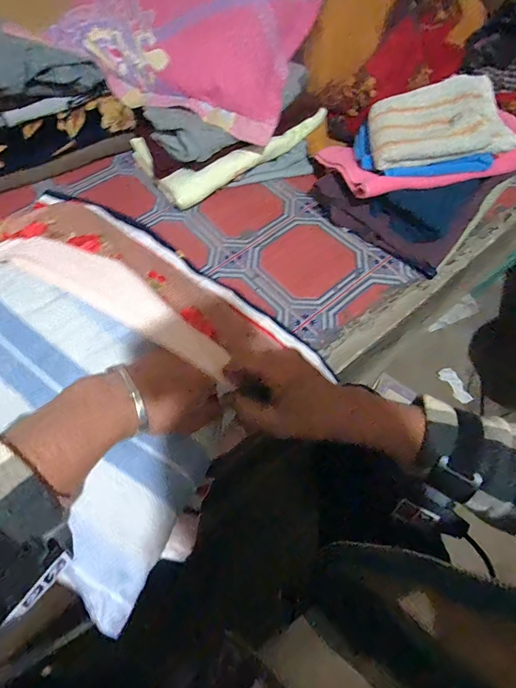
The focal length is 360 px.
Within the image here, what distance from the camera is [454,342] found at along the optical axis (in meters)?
1.166

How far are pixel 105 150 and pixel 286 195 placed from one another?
0.365 m

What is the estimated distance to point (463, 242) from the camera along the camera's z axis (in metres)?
0.562

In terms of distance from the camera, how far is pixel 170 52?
0.579m

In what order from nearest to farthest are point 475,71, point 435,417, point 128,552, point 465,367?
point 128,552 → point 435,417 → point 475,71 → point 465,367

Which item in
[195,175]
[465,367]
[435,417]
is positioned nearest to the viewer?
[435,417]

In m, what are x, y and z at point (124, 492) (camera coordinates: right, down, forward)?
(-0.106, 0.116, 0.298)

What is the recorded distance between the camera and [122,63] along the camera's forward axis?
61.3 cm

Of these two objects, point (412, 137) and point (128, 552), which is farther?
point (412, 137)

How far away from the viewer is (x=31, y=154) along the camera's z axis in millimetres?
626

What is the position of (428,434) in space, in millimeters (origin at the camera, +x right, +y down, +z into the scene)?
(148, 77, 324)

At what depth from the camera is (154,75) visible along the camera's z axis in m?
0.602

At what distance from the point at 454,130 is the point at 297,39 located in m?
0.323

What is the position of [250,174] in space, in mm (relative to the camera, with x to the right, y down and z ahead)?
(-14, -316, 649)

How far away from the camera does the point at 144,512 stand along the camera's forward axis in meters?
0.297

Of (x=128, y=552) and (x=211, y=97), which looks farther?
(x=211, y=97)

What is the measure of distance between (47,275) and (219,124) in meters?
0.381

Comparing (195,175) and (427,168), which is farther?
(195,175)

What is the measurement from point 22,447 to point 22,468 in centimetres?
1.5

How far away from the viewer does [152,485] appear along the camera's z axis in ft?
0.992

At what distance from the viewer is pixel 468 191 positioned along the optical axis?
546 millimetres

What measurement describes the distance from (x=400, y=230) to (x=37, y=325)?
503 millimetres

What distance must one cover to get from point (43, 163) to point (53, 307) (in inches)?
16.94
